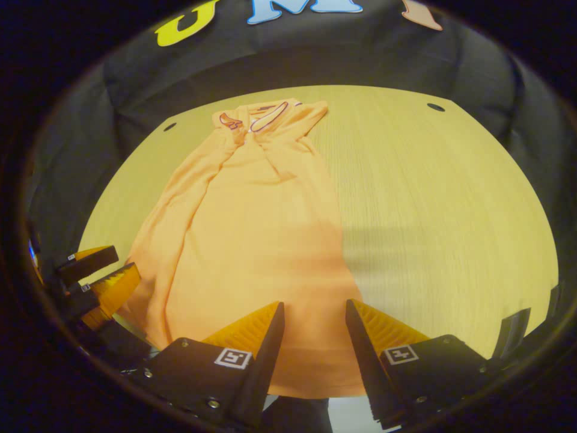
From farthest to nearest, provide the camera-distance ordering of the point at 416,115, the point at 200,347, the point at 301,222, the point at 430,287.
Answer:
the point at 416,115 > the point at 301,222 > the point at 430,287 > the point at 200,347

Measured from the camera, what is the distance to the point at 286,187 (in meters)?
0.23

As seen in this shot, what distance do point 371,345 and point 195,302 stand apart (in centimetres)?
16.9

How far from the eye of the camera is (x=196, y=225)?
0.22 meters

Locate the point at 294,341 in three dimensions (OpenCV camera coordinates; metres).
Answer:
(0.001, 0.118, 0.128)

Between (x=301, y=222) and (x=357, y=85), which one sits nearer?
(x=301, y=222)

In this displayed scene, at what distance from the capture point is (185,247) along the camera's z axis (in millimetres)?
205

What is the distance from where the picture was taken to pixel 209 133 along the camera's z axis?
15.02 inches

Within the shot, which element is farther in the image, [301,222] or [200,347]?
[301,222]

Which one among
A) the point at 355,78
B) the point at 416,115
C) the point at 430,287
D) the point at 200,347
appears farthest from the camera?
the point at 355,78

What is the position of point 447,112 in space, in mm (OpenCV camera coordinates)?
(410, -330, 304)

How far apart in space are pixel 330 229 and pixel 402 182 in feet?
0.39

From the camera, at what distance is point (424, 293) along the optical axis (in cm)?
12.7

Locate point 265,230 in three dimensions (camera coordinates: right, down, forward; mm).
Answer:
(-24, 16, 198)

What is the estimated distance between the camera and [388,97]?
14.56 inches

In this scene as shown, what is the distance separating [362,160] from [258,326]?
0.793 feet

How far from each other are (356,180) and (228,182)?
170 mm

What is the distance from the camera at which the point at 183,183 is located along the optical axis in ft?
0.87

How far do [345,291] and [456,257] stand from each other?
12.4 cm

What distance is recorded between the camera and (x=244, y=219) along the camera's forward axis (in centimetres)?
21.3

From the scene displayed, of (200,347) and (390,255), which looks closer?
(200,347)

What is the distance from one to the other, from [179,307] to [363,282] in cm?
19.2

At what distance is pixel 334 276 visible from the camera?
0.16 meters
